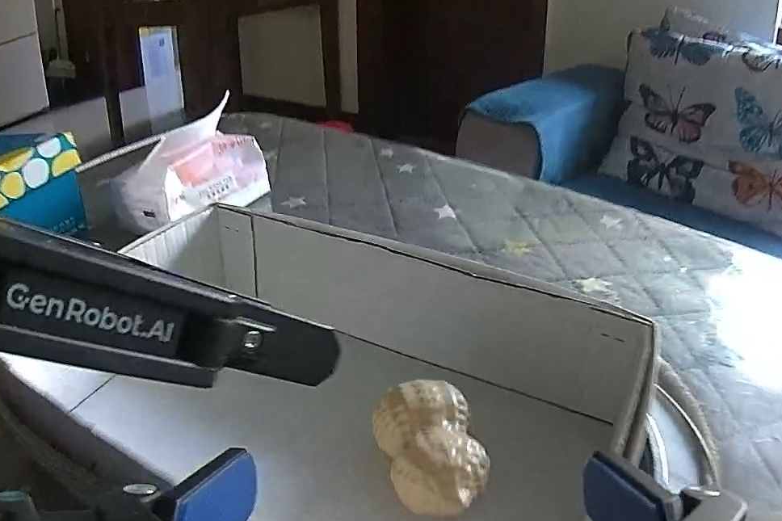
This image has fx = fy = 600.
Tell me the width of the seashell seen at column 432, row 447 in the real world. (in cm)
3.7 centimetres

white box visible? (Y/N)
Y

